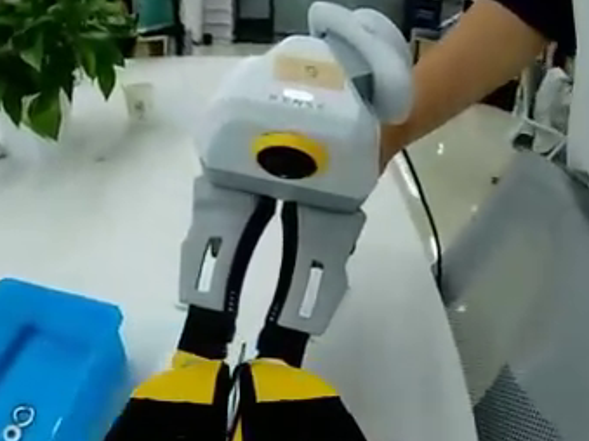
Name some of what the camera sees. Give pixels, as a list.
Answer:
- mesh chair [572,349]

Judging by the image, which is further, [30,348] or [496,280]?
[496,280]

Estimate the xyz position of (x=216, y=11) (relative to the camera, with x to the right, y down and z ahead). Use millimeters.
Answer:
(-1232, -3601, 5471)

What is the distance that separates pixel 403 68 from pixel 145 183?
0.443 m

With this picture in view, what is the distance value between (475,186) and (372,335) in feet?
8.116

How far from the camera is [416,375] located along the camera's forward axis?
0.268m

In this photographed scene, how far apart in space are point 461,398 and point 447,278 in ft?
0.489

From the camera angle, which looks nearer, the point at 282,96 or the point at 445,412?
the point at 282,96

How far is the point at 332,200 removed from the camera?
16.1cm

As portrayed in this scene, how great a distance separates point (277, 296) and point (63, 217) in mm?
368

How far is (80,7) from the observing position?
1.378 feet

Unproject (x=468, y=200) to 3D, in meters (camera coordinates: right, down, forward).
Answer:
(1.152, -0.112, 2.225)

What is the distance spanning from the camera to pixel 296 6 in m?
5.440

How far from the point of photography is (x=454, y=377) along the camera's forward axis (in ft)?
0.870

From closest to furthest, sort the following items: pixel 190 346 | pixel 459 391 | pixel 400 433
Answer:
pixel 190 346, pixel 400 433, pixel 459 391

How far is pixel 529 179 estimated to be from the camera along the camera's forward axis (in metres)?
0.297

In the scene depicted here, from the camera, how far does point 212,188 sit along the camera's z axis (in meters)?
0.172

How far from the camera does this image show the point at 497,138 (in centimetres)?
347.4
